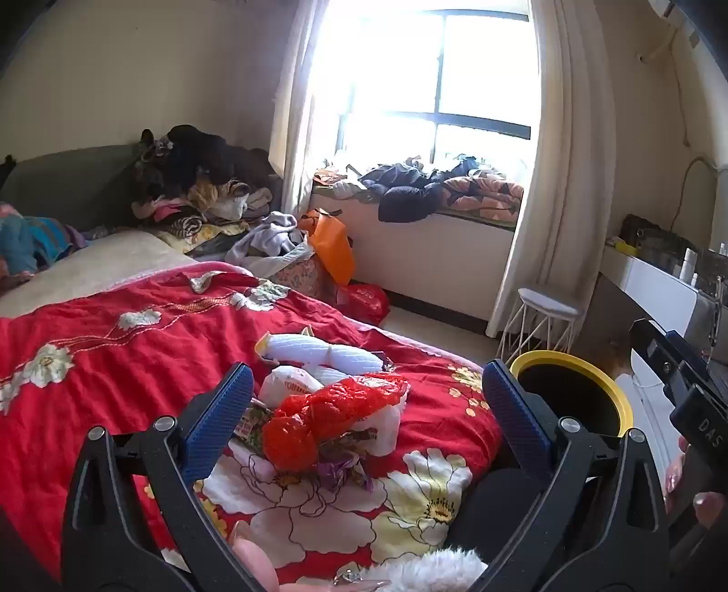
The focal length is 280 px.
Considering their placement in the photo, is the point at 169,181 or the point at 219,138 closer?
the point at 169,181

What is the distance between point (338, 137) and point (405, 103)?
2.298 ft

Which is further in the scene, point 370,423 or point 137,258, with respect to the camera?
point 137,258

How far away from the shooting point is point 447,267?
5.271 feet

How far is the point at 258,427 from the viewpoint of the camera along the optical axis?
25.0cm

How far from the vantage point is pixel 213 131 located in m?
2.026

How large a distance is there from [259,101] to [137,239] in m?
1.769

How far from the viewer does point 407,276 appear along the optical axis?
1.756 metres

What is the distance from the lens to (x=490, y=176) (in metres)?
1.382

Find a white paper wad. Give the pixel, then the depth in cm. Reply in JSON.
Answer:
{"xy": [291, 387], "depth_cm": 27.6}

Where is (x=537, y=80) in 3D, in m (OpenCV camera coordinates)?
(0.872, -1.051, 0.897)

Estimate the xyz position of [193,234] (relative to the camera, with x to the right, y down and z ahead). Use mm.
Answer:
(-1008, -331, 1417)

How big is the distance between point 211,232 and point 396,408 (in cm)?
166.4

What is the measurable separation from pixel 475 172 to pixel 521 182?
0.279 m

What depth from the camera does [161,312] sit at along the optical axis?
18.33 inches

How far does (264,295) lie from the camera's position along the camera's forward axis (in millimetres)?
609

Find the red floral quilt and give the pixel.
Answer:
(114, 355)

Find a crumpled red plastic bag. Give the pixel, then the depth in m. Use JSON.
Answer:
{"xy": [337, 410], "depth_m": 0.213}

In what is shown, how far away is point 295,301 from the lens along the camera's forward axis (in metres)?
0.582
